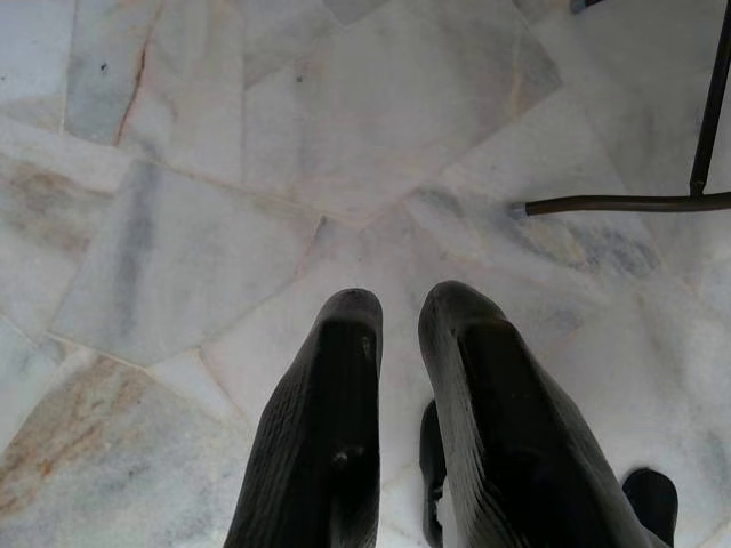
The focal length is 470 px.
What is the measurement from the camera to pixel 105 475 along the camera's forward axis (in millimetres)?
659

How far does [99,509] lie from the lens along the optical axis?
0.649 meters

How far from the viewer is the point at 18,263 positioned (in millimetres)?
751

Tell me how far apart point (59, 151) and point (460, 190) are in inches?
27.51

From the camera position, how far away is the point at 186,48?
2.810 ft

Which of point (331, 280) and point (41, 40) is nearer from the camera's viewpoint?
point (331, 280)

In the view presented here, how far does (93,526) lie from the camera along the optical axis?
64.4 centimetres

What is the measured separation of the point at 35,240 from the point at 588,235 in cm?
90.0

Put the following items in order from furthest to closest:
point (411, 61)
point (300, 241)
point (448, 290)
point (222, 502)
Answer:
point (411, 61), point (300, 241), point (222, 502), point (448, 290)

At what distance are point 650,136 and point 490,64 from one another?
309 millimetres

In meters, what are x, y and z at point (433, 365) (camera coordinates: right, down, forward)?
(0.012, 0.017, 0.085)

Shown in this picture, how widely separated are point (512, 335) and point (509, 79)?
0.879 m

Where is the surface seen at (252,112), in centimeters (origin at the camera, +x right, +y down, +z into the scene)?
(-20.5, -28.6, 81.6)

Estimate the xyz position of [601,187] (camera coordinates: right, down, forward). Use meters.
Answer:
(0.383, -0.144, 0.763)

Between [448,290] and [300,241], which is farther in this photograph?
[300,241]

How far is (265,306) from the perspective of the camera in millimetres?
717

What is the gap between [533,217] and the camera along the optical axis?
0.746 metres

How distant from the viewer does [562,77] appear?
84.4cm

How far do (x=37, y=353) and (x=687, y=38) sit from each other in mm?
1263

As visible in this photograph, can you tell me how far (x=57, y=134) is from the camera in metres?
0.818

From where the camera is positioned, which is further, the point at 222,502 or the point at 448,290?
the point at 222,502

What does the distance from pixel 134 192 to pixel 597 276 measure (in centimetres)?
76.6

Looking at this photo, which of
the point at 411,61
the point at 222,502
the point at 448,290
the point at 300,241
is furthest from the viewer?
the point at 411,61
